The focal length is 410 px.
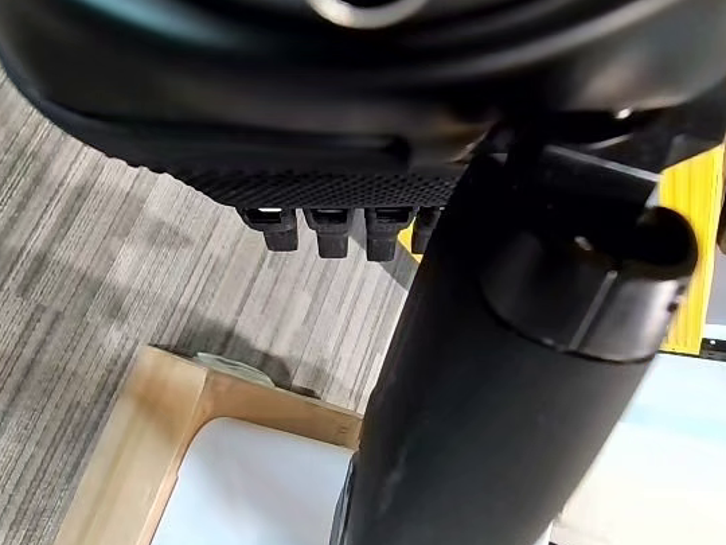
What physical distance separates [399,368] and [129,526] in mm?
510

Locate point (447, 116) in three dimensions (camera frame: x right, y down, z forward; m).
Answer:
(0.011, -0.020, 0.054)

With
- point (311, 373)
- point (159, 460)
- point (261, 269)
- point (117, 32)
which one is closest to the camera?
point (117, 32)

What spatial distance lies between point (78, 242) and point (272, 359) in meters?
0.36

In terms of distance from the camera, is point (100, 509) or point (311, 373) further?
point (311, 373)

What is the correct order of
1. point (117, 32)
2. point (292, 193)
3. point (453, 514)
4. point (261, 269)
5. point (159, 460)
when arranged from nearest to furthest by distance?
point (117, 32), point (453, 514), point (292, 193), point (159, 460), point (261, 269)

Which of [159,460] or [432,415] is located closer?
[432,415]

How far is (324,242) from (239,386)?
35.0 cm

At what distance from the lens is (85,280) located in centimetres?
51.6

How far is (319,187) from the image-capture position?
8.9 centimetres

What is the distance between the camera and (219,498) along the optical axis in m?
0.38

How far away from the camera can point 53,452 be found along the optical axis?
1.628ft

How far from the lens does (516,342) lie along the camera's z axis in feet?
0.19

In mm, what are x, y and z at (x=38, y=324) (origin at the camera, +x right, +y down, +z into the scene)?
(-387, 63, 483)

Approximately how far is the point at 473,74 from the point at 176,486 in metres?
0.50

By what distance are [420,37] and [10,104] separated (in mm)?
595

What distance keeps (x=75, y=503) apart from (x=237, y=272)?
37.1cm

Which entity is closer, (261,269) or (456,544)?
(456,544)

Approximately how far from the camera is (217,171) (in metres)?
0.08

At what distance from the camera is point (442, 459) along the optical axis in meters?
0.07

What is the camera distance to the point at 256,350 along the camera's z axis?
0.71 metres

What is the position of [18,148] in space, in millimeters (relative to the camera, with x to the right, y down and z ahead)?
(-390, -139, 464)

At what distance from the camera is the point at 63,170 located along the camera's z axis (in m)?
0.49
